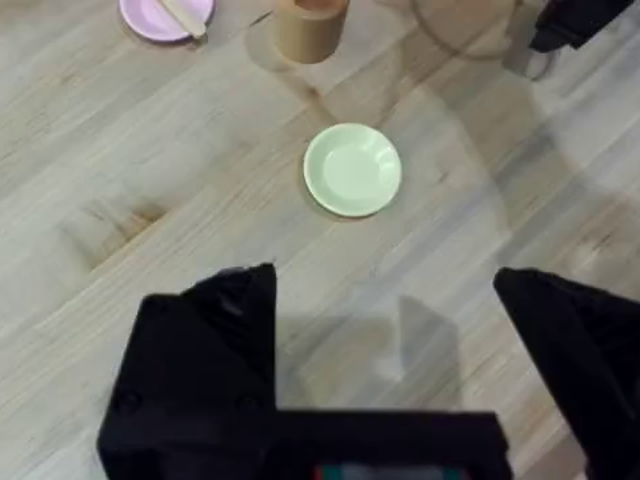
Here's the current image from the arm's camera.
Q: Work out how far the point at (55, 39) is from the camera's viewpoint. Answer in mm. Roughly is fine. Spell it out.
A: Three hundred ninety-nine millimetres
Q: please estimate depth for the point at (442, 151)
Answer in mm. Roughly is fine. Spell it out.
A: Four hundred twenty-two millimetres
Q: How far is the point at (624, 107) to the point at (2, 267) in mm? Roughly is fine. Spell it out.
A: Five hundred thirty-nine millimetres
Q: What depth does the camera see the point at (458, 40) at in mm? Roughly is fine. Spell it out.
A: Four hundred forty-nine millimetres
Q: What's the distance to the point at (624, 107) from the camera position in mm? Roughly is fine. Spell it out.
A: Four hundred fifty-five millimetres
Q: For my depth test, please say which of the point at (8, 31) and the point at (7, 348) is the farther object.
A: The point at (8, 31)
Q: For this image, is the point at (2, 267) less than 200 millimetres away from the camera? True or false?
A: False
